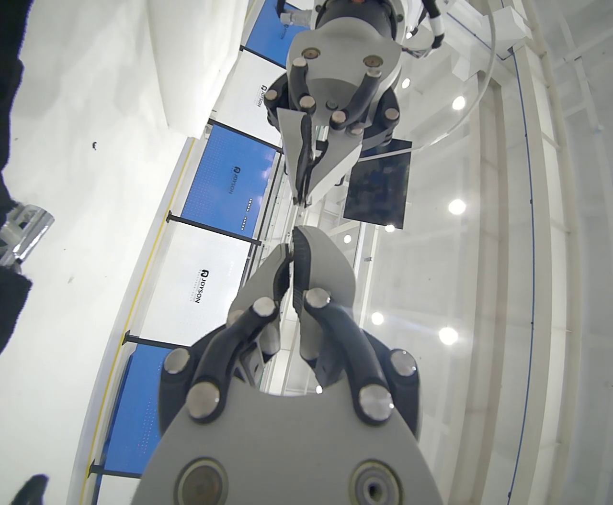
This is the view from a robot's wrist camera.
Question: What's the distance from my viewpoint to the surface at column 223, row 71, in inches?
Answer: Approx. 15.3 inches

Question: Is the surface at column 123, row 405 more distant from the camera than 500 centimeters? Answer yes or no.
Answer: No

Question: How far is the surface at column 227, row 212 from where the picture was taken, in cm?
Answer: Approx. 302.3 centimeters

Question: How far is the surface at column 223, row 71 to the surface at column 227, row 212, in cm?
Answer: Approx. 274.4 centimeters

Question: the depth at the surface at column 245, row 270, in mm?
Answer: Approx. 3117 millimeters

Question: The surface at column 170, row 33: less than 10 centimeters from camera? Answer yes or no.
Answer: No

